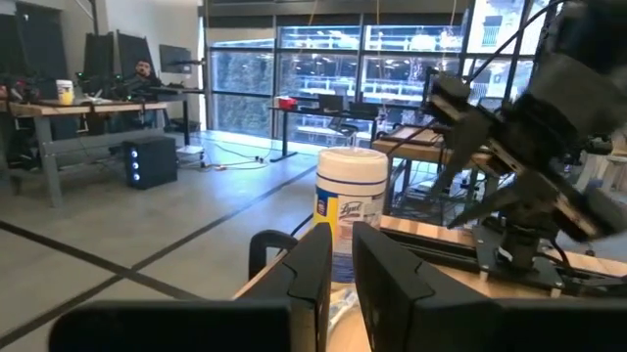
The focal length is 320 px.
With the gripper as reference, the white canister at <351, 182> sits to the right.
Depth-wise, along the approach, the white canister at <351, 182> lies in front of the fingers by 33 centimeters.
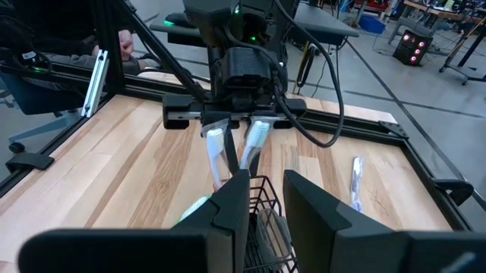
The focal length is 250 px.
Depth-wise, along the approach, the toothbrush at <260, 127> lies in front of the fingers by 18 centimeters.
